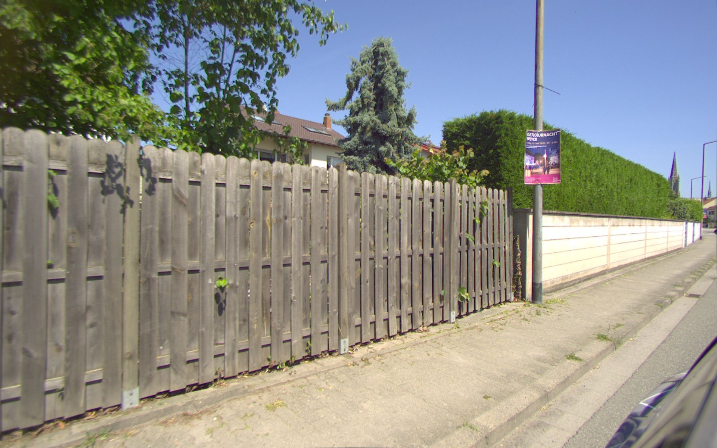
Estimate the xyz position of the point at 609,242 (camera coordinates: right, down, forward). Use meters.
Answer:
(6.80, 0.59, 9.85)

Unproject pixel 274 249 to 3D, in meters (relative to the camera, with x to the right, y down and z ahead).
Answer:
(-0.72, 0.26, 3.38)

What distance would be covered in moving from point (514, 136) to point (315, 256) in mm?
6119

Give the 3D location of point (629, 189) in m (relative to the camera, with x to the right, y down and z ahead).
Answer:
(10.40, -1.11, 14.00)

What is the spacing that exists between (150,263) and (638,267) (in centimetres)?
1274

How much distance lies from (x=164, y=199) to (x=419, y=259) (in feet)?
9.63

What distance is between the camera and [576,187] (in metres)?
10.3

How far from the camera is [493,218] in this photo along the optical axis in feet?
19.4

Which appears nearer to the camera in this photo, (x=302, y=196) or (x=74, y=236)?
(x=74, y=236)

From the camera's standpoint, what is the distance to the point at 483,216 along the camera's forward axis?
226 inches

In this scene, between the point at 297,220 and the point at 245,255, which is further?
the point at 297,220

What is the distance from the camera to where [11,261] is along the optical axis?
7.43 feet

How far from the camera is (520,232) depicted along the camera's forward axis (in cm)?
652

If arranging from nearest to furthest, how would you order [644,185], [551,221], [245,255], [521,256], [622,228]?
[245,255]
[521,256]
[551,221]
[622,228]
[644,185]

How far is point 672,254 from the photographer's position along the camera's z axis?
15915 mm

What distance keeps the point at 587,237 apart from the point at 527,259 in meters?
3.28

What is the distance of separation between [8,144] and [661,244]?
19570mm

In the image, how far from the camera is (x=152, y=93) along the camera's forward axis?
2845 mm

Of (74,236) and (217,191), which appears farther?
(217,191)

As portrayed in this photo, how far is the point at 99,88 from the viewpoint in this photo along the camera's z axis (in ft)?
9.04

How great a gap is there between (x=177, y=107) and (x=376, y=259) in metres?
2.61

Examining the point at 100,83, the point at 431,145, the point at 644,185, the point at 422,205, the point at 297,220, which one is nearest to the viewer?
the point at 100,83

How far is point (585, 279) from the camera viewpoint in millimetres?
8542
